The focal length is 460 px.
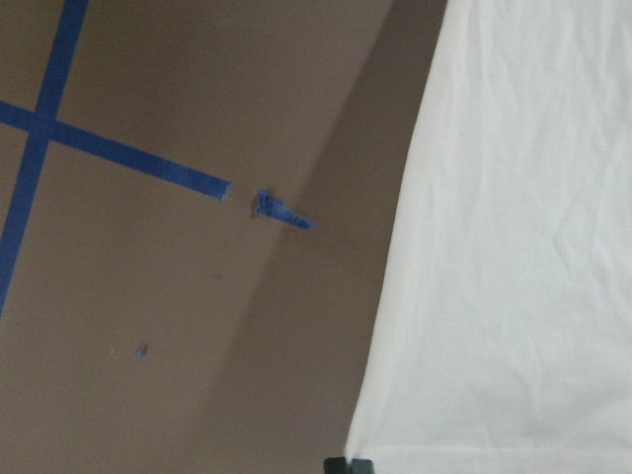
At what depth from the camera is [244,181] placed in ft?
0.757

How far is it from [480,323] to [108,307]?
19.8 cm

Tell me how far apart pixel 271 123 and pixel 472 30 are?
108 mm

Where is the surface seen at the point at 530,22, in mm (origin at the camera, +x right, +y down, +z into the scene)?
(105, -106, 224)

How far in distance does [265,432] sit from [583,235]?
205mm

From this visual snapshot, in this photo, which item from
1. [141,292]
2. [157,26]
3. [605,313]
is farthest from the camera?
[605,313]

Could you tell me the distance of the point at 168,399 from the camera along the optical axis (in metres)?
0.250

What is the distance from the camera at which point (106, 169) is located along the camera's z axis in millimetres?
225

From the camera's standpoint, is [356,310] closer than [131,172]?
No

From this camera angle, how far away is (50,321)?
23.8 cm

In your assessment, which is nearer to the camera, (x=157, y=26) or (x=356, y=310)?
(x=157, y=26)

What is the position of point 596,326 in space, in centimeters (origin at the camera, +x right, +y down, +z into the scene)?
(15.9, 4.9, 25.9)

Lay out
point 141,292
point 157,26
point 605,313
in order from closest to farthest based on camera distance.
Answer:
point 157,26 < point 141,292 < point 605,313

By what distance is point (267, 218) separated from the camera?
23.5 cm

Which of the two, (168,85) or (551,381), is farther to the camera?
(551,381)

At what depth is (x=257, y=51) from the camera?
0.220 meters

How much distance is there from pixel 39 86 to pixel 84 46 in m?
0.029

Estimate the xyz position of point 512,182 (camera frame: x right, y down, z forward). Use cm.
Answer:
(10.2, -3.0, 23.9)

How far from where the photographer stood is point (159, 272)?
237mm

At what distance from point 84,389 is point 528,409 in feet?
0.805

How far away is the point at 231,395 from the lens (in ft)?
0.826

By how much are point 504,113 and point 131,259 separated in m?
0.203

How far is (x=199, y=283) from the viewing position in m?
0.239
